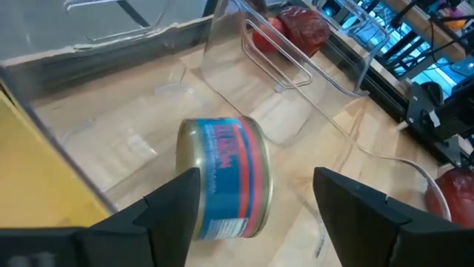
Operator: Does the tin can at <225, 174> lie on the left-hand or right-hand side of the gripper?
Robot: Left
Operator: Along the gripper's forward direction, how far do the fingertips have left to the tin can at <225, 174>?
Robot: 0.016 m
